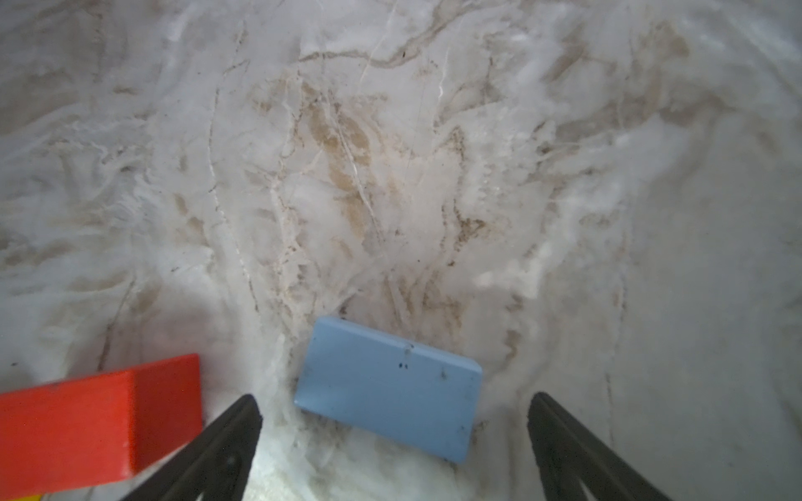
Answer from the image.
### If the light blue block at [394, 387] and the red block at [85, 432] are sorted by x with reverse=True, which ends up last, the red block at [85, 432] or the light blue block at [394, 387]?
The red block.

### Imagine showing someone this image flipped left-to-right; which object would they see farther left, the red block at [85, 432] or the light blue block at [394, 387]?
The light blue block.

